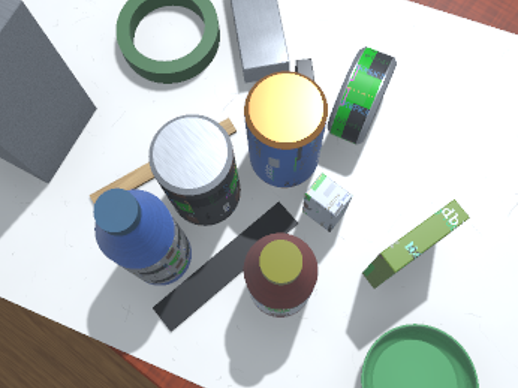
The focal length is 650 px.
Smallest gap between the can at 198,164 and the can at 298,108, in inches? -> 0.6 in
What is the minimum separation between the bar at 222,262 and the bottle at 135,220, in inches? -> 0.2 in
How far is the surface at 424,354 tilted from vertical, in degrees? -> 90 degrees
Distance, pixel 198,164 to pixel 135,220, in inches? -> 3.4 in
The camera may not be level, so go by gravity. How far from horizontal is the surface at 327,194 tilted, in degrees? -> 0 degrees
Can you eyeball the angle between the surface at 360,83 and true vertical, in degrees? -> 79 degrees
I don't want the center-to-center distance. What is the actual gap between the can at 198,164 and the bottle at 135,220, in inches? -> 0.4 in
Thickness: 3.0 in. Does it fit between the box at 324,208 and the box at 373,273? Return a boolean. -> False
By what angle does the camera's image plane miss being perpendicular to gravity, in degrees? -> 15 degrees
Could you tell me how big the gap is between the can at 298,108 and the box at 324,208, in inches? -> 0.6 in
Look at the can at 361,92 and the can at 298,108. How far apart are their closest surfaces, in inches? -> 0.3 in
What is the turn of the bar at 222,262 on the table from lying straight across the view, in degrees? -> 40 degrees
